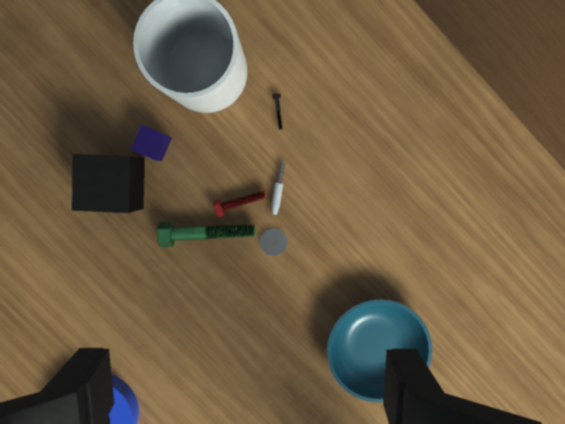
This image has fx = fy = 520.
Camera distance of the coin near [273, 241]? No need to be exact. around 44 cm
i need the depth for the cube near [108, 183]
No need to be exact. around 39 cm
How much distance separates the camera from the bowl near [370, 343]? No need to be exact. around 44 cm
What is the depth value of the plug near [277, 191]? No need to be exact. around 43 cm
Need depth of the bolt near [237, 202] from the camera. No need to be exact. around 43 cm
Which one is farther, camera-wise: the mug near [191, 53] or the spot at [493, 45]? the spot at [493, 45]
Looking at this photo, what's the depth of the spot at [50, 250]? No need to be exact. around 44 cm
Along the viewing direction, how far away is the spot at [255, 365]? No need to be exact. around 45 cm
